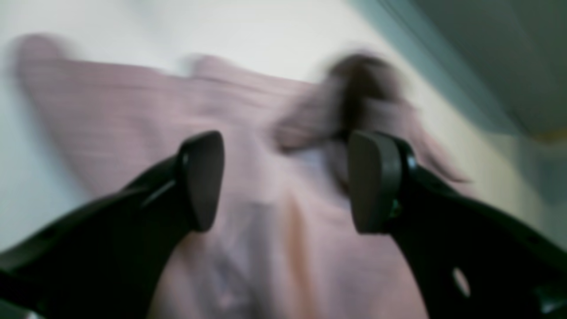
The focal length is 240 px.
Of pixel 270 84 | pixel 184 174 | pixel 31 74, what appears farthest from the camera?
pixel 270 84

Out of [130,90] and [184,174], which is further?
[130,90]

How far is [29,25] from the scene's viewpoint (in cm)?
15.0

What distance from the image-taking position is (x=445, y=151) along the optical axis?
0.379 metres

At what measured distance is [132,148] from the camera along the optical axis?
0.170 meters

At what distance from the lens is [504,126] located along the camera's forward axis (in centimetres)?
50.9

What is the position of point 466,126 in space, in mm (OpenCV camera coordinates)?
(318, -64, 428)

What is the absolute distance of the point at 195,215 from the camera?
0.280ft

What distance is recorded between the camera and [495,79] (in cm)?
45.7

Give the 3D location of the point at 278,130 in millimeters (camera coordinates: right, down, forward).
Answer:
(-9, -31, 235)

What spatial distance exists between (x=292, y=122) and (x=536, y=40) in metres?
0.447

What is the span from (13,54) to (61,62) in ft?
0.076

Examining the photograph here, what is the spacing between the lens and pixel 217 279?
0.185m

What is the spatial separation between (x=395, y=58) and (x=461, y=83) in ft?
0.638

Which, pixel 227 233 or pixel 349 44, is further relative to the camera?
pixel 349 44

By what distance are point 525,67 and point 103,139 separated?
622 mm

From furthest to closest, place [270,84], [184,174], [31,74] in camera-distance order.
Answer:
[270,84]
[31,74]
[184,174]

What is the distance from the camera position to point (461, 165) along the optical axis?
392 millimetres

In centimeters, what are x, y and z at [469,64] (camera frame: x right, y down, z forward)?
(34.5, -18.5, 45.4)

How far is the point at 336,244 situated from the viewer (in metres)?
0.238

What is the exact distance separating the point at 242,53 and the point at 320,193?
155mm

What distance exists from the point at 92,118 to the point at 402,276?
317 mm
